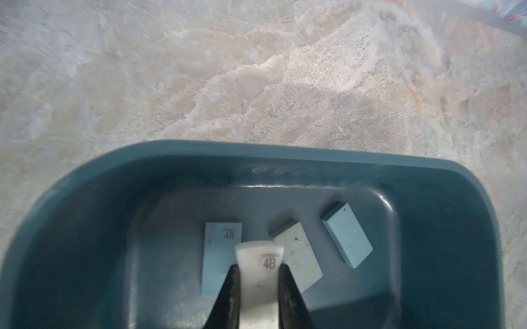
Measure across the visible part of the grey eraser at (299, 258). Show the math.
True size ≈ 4.6 cm
Edges: (285, 227), (311, 285)
Apparent size = √((311 − 285)² + (285 − 227)²) = 64 px
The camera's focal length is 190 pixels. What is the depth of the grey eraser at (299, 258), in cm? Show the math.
Depth = focal length × true size / apparent size = 190 × 4.6 / 64 = 13.7 cm
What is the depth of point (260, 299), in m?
0.088
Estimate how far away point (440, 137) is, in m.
0.204
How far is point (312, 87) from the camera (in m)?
0.163
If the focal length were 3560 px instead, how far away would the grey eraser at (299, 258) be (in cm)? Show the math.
Depth = focal length × true size / apparent size = 3560 × 4.6 / 64 = 255.9 cm
